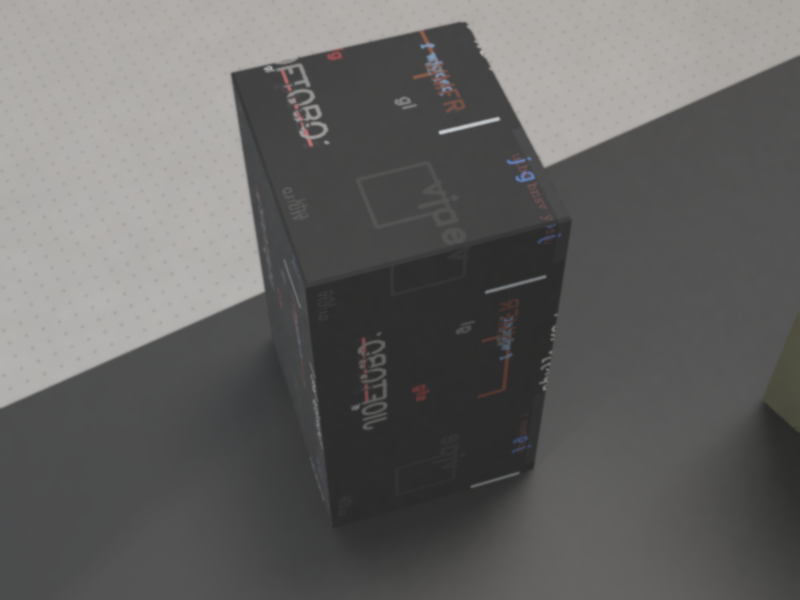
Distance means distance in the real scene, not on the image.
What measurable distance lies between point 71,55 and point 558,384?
1597mm

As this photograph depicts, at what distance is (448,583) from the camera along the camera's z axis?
1.247 feet

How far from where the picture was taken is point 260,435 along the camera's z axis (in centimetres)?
41.2

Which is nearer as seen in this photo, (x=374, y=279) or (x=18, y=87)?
(x=374, y=279)

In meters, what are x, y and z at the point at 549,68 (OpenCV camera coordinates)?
(0.220, -0.340, 1.846)

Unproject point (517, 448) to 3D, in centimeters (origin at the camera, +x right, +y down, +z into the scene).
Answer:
(3.6, 4.6, 38.8)

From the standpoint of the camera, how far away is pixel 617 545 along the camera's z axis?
387 millimetres

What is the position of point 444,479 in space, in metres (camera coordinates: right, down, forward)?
(0.014, 0.056, 0.389)

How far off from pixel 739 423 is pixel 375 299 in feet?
0.541

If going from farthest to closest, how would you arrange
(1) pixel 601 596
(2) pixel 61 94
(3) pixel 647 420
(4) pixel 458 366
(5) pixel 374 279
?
(2) pixel 61 94, (3) pixel 647 420, (1) pixel 601 596, (4) pixel 458 366, (5) pixel 374 279

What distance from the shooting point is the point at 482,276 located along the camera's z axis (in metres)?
0.311

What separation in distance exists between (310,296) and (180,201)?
1.433 meters

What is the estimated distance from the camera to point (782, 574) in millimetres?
381

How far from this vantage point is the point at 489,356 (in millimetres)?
341

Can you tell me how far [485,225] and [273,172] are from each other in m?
0.055

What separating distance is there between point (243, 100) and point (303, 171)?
3.1 cm

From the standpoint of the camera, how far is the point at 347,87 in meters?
0.332

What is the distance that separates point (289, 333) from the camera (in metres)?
0.364

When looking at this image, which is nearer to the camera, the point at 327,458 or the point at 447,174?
the point at 447,174

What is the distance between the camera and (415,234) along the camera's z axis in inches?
11.86

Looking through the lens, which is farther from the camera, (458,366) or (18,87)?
(18,87)

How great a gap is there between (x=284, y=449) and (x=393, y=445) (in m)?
0.059

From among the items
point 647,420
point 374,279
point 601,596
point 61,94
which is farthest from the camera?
point 61,94
